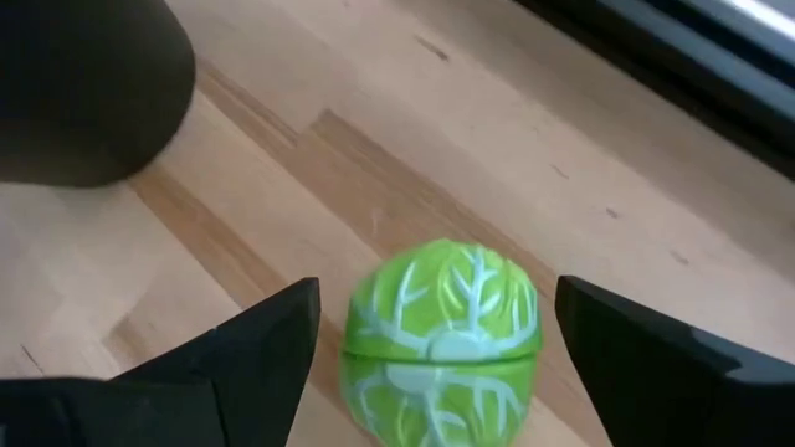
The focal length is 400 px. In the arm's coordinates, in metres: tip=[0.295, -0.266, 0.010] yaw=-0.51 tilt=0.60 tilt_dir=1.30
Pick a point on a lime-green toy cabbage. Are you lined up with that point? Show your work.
Lime-green toy cabbage: pixel (442, 338)
Going straight down, the gripper lands at: (444, 292)
Offset right in the image ≈ 0.001 m
Offset up in the image ≈ -0.011 m
Image right, in the arm's axes = (cos(yaw), sin(yaw)) = (cos(-0.51), sin(-0.51)) = (0.873, -0.488)
Image up, in the arm's axes = (-sin(yaw), cos(yaw)) = (0.488, 0.873)
Move = offset right × image right + offset up × image up = 0.001 × (0.873, -0.488) + (-0.011) × (0.488, 0.873) = (-0.004, -0.010) m
Goal = tip + move = (0.295, -0.266) + (-0.004, -0.010) = (0.291, -0.276) m
Length of the move = √((-0.004)² + (-0.010)²) = 0.011 m
Lined up (within 0.02 m)? 0.011 < 0.02, so yes
